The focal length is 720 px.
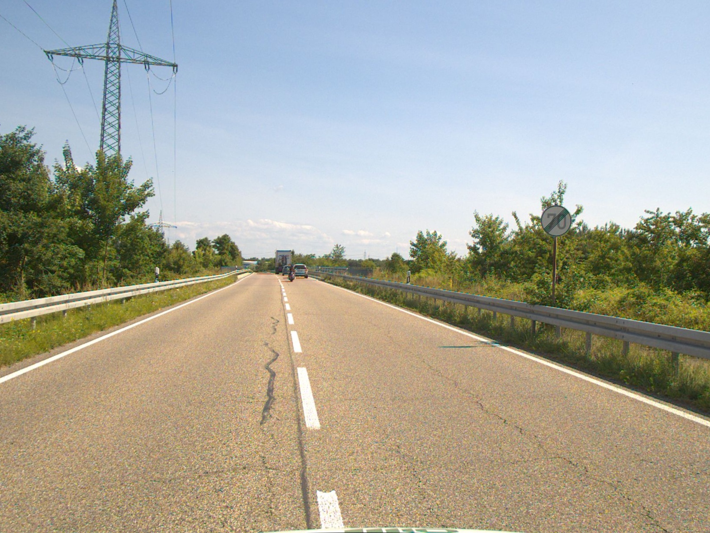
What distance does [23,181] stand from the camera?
98.2 feet

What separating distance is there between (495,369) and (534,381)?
129 cm

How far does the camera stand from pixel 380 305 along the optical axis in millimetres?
27072

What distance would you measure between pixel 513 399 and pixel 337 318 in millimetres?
12398

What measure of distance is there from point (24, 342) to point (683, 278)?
19.4m

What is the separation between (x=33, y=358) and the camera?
1119 cm

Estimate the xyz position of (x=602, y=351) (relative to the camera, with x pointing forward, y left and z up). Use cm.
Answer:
(1073, -372, -121)

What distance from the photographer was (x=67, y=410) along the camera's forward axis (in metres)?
7.37

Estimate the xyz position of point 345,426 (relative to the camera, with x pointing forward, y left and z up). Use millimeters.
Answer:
(6810, 95, -1447)

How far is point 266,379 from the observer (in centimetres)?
953

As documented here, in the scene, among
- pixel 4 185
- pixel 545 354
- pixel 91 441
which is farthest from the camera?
pixel 4 185

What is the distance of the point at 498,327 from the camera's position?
15548 millimetres

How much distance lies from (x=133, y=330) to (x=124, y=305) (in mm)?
4456

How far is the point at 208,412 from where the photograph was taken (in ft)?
24.4

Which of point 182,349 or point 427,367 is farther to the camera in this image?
point 182,349

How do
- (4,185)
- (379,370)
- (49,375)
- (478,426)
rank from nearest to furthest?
(478,426) → (49,375) → (379,370) → (4,185)

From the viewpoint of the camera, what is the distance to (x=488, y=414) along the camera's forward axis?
7435 mm

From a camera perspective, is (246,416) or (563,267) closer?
(246,416)

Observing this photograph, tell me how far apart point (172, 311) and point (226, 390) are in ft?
49.7

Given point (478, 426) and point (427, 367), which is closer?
point (478, 426)

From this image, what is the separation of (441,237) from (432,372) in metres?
50.3

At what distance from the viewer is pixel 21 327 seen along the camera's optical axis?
12006mm

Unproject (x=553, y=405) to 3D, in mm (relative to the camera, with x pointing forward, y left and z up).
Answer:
(7929, -2202, -1469)
